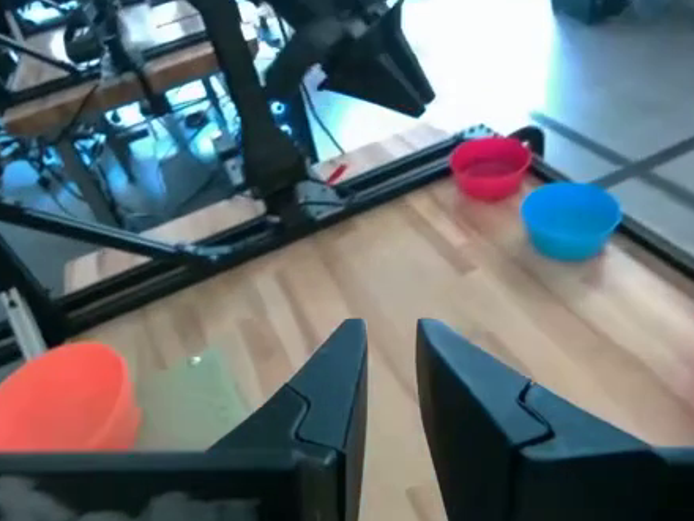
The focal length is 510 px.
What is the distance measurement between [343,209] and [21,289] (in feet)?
1.46

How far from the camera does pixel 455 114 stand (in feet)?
9.11

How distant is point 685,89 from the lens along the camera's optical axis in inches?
98.97

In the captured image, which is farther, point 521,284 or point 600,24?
point 600,24

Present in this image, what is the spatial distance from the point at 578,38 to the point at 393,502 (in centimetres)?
344.7

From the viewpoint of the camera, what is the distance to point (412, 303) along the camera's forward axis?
2.110ft

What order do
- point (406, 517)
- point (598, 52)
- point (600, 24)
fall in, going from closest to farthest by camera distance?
point (406, 517) → point (598, 52) → point (600, 24)

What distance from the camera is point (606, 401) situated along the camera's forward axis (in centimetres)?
49.7

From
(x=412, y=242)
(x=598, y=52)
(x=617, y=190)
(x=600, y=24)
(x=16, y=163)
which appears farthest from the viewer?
(x=600, y=24)

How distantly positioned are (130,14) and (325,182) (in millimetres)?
1348

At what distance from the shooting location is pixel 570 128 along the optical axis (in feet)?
8.07

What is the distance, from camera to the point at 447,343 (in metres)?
0.09

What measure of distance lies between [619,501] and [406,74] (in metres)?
0.38

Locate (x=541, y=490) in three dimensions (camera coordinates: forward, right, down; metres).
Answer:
(0.056, 0.022, 0.025)

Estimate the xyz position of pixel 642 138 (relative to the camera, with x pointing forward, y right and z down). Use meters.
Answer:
(2.287, 1.335, -0.551)

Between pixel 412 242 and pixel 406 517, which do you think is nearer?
pixel 406 517

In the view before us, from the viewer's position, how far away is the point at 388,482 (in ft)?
1.58

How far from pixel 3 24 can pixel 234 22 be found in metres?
1.85

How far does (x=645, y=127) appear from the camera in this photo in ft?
7.69

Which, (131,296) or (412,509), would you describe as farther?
(131,296)

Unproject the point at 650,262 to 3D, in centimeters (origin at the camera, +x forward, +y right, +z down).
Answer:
(61.5, 36.8, 0.3)

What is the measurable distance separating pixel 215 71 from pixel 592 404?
148.2 cm

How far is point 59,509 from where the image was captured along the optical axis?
3.4 cm
